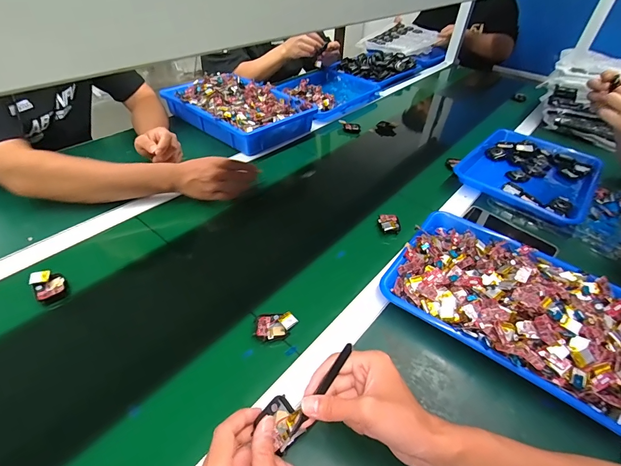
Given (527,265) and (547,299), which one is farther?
(527,265)

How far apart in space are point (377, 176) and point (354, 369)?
1.717m

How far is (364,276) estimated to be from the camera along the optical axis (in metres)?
0.523

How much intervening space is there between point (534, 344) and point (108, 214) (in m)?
0.676

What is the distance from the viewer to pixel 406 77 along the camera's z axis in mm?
1240

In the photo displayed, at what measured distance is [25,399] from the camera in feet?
2.202

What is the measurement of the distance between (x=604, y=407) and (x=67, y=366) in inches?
36.47

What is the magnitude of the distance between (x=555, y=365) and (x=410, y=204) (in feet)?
1.211

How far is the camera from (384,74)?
46.83 inches

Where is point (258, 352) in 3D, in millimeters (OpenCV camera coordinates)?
(-67, 154, 434)

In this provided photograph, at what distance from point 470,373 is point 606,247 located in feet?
1.371

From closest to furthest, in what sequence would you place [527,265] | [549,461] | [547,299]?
[549,461], [547,299], [527,265]

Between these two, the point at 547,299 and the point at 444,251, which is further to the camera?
the point at 444,251

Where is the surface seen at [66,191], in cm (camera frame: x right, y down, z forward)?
(-41.6, -7.0, 57.6)

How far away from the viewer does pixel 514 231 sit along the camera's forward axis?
2.097 ft

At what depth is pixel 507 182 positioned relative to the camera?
2.343ft

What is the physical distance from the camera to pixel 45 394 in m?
0.697

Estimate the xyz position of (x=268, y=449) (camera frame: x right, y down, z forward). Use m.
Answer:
(-0.038, 0.193, 0.301)

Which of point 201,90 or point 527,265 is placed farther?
point 201,90

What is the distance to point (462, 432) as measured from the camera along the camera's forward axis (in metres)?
0.306

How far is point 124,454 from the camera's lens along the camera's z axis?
0.349m

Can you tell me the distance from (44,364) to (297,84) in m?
0.945

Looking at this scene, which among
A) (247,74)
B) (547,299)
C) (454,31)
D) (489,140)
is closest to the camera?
(547,299)
